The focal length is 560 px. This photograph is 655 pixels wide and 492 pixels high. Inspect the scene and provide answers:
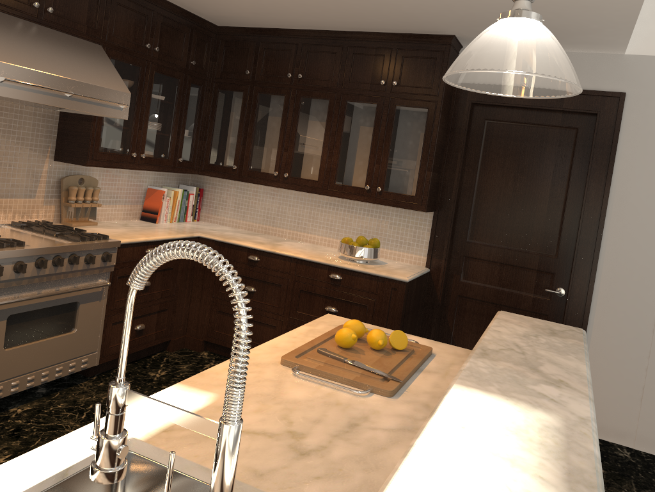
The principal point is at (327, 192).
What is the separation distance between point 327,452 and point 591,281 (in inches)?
122

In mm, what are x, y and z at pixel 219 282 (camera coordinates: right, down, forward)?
(-832, 687, 4333)

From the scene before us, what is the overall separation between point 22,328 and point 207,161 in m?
2.07

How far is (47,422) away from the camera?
9.89 ft

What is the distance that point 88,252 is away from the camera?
3.34 meters

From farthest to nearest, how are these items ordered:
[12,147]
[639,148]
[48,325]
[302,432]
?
[639,148] > [12,147] > [48,325] > [302,432]

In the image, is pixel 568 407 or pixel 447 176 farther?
pixel 447 176

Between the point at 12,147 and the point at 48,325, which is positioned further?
the point at 12,147

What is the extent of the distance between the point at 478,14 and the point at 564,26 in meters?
0.52

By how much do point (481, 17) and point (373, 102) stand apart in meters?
1.03

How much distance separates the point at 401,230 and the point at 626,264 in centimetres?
156

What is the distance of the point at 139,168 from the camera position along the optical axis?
163 inches

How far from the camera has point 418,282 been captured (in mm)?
4092

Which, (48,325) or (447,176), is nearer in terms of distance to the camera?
(48,325)

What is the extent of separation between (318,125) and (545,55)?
10.5 ft

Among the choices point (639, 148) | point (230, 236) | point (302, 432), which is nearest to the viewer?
point (302, 432)

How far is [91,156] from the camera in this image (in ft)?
12.2

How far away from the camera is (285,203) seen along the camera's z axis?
4795 mm

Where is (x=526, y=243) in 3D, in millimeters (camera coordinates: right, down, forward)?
(1453, 368, 4119)

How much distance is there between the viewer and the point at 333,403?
1576 mm

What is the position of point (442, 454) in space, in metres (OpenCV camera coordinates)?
(0.20, 0.45, 0.98)

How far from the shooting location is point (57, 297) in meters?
3.22

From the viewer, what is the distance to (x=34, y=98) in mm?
2934
